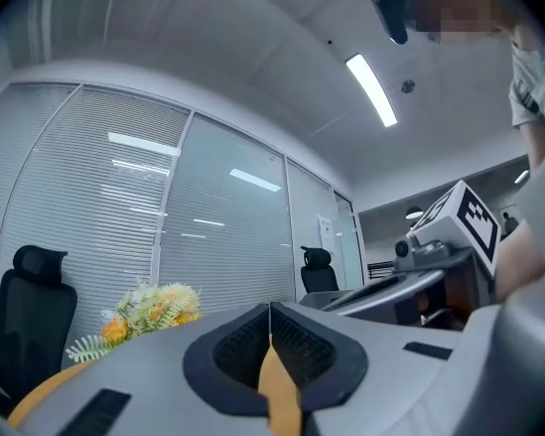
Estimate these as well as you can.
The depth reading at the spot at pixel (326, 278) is 1.035m.
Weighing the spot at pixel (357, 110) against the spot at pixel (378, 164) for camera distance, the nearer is the spot at pixel (357, 110).
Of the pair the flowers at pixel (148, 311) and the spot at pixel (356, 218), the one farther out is the spot at pixel (356, 218).
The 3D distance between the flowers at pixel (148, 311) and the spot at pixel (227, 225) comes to 0.897m.
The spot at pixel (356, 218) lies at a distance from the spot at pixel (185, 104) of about 3.235m.
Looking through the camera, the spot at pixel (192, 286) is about 0.737m away.
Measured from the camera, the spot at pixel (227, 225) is 1.008m away.
